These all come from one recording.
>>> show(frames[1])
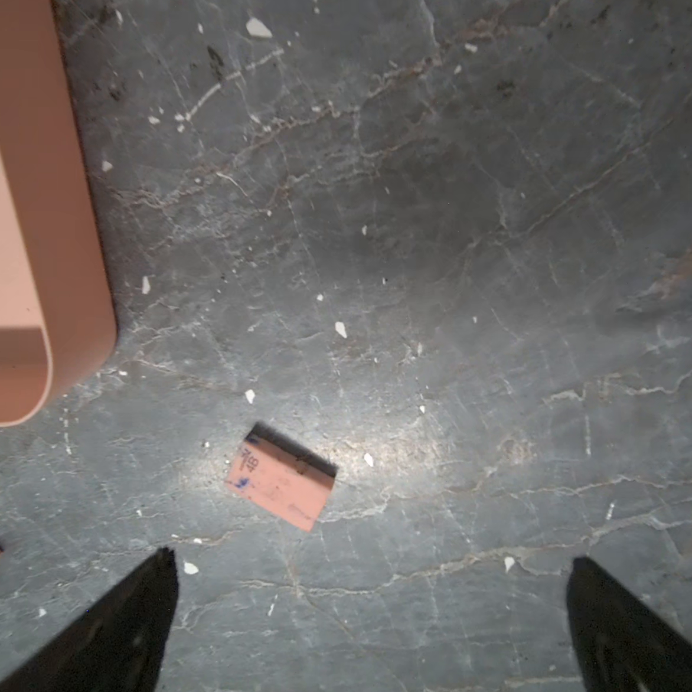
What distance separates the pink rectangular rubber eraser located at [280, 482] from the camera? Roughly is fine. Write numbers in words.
one hundred eighty-one millimetres
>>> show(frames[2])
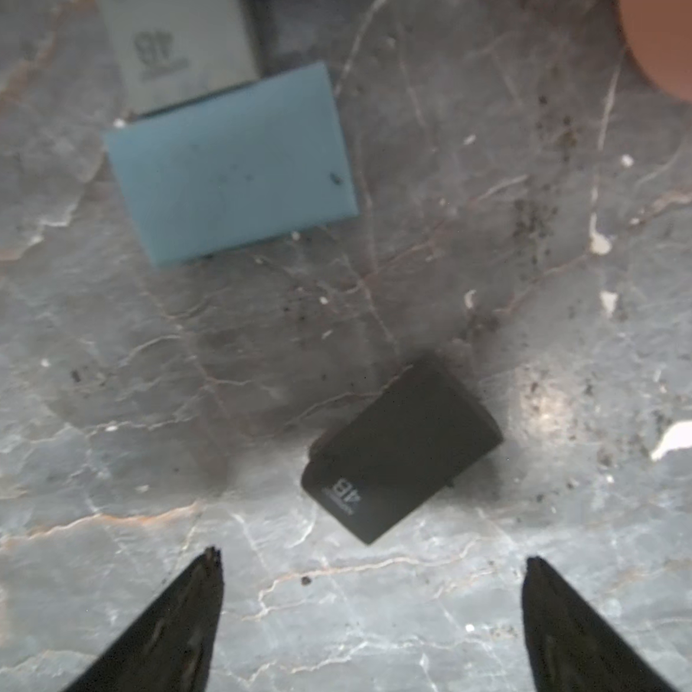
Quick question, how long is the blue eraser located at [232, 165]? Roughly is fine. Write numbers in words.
forty-seven millimetres
